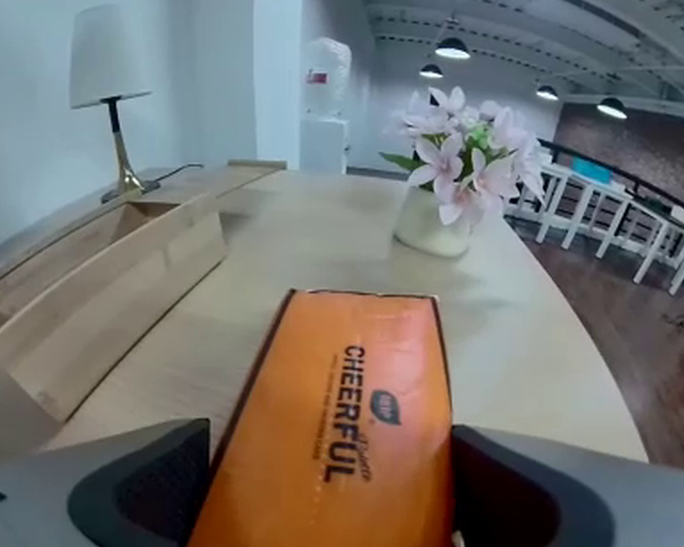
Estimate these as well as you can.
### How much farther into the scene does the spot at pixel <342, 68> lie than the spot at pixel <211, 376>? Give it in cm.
117.1

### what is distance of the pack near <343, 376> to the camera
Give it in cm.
10.0

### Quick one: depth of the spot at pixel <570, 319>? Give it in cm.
25.1

